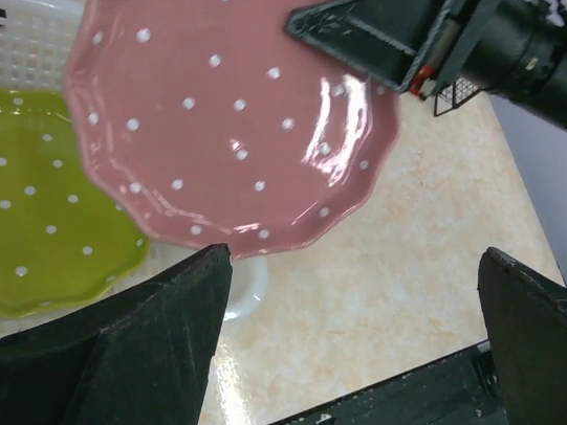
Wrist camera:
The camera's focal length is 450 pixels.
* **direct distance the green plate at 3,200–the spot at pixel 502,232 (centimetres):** 69.9
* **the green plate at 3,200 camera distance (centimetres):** 38.9
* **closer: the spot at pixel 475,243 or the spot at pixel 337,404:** spot at pixel 337,404
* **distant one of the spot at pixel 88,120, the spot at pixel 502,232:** spot at pixel 502,232
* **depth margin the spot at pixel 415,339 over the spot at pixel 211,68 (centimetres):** 28.7
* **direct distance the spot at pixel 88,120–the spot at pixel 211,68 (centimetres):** 7.4
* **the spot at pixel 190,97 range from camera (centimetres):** 28.0
